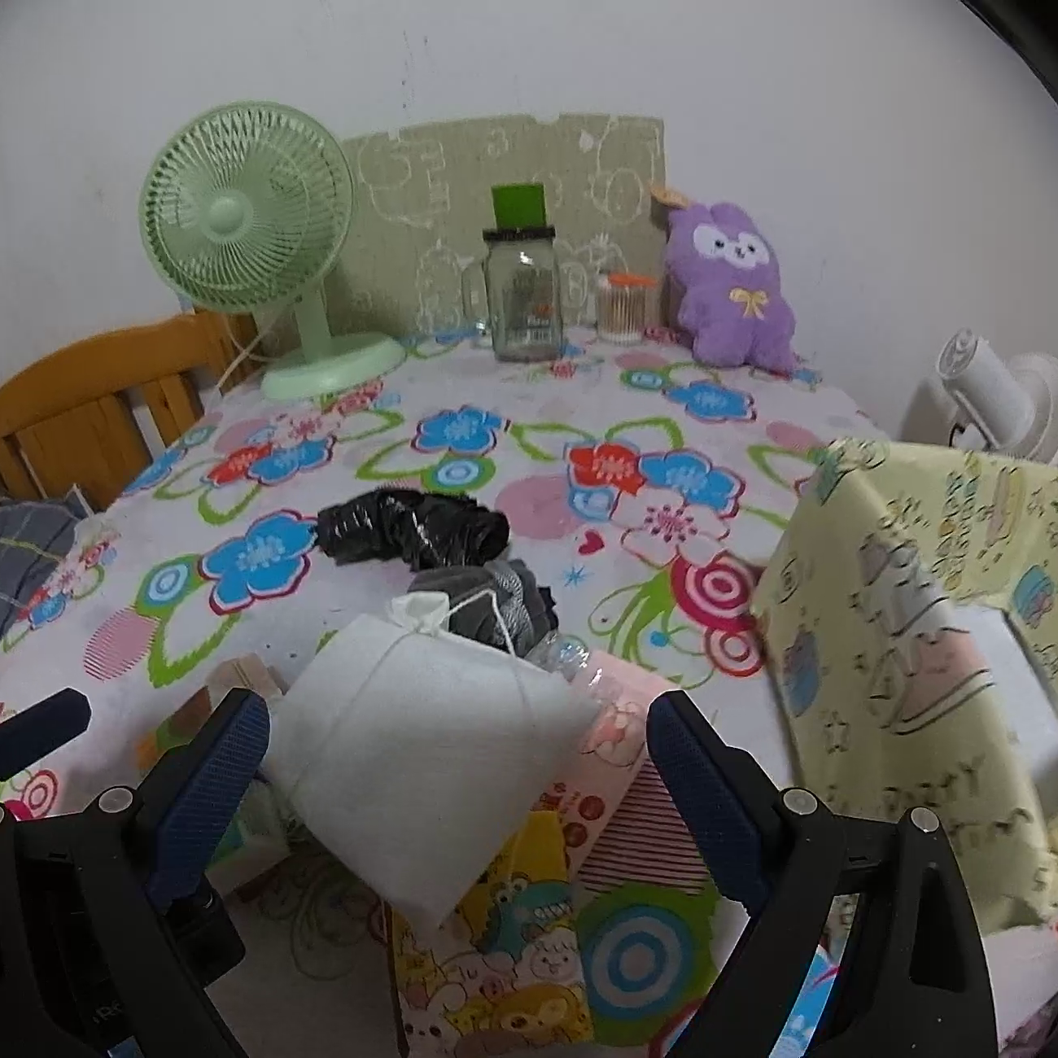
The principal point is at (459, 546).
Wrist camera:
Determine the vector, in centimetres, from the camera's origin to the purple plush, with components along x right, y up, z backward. (27.8, 24.4, -40.2)
